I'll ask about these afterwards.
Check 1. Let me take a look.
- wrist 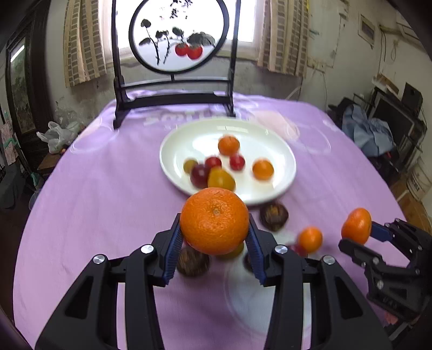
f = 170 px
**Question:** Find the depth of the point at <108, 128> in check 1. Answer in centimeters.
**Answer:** 41.0 centimetres.

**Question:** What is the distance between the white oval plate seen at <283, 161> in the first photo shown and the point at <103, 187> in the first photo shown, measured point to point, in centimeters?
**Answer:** 35.0 centimetres.

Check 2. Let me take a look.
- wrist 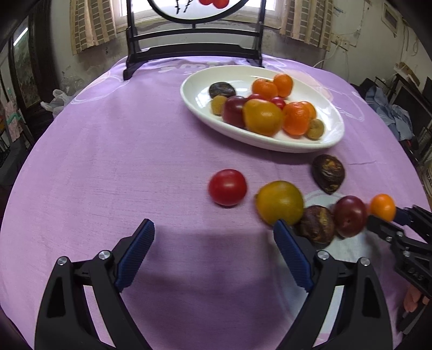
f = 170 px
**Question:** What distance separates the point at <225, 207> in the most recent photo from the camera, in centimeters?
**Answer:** 14.3 centimetres.

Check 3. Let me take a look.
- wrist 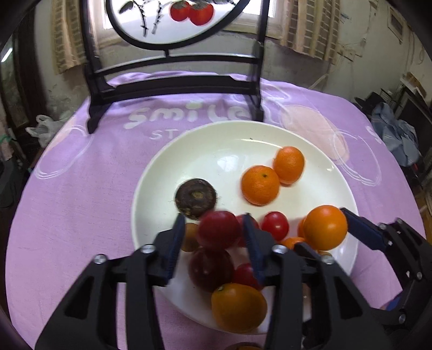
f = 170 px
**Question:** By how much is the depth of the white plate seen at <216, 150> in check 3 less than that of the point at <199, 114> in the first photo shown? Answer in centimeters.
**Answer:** 23.7 centimetres.

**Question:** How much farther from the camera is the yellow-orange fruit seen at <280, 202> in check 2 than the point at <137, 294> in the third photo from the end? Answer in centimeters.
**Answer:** 7.0 centimetres.

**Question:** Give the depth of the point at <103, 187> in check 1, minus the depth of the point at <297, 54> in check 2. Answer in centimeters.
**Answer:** -51.6 centimetres.

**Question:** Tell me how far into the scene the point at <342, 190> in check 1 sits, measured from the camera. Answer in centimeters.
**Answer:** 28.4 centimetres.

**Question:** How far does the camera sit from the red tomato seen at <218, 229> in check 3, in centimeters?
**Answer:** 10.6 centimetres.

